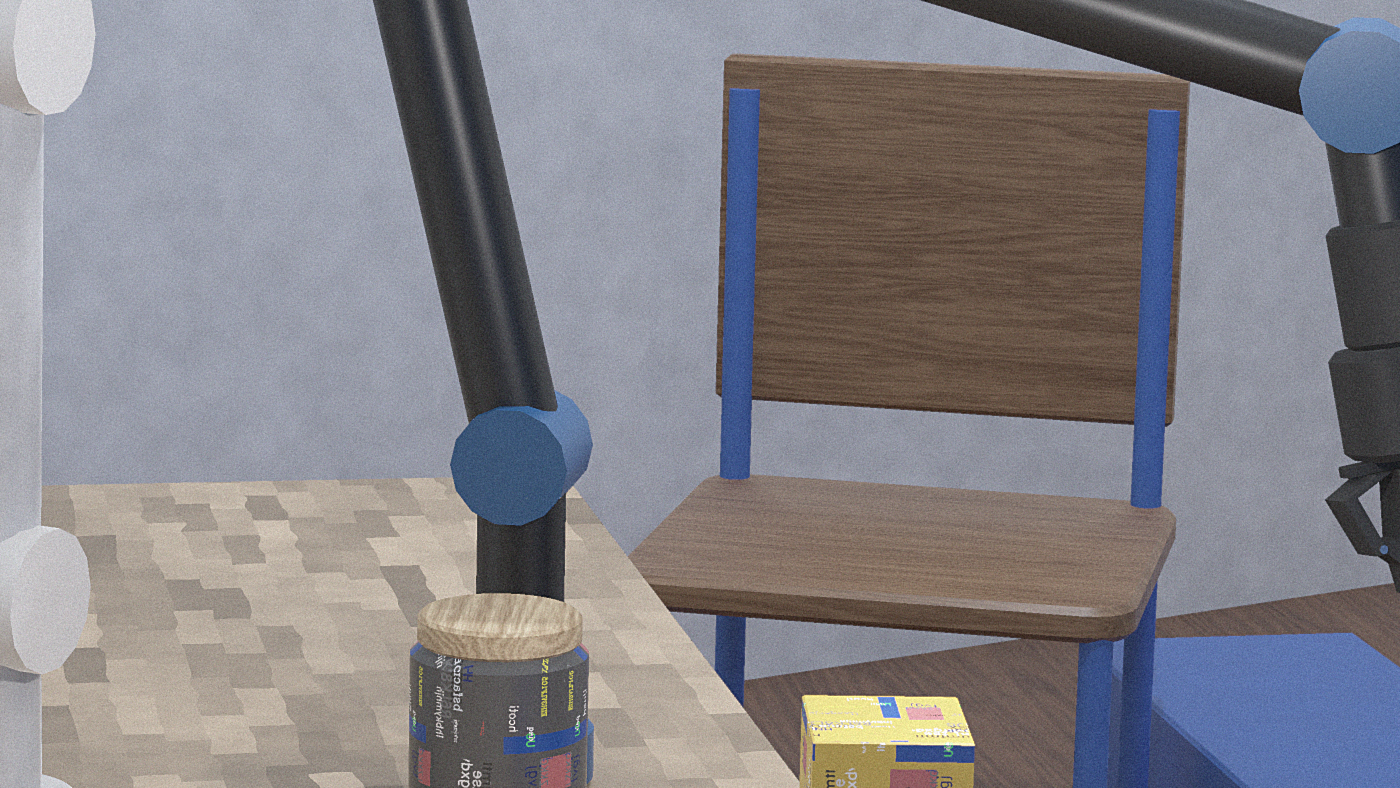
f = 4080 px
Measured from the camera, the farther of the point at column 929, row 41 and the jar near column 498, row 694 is the point at column 929, row 41.
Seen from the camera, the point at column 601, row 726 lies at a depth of 7.6 feet.
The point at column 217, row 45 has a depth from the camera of 14.1 feet.
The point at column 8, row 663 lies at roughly 6.6 feet from the camera.
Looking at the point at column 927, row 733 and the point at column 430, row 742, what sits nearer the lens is the point at column 927, row 733.
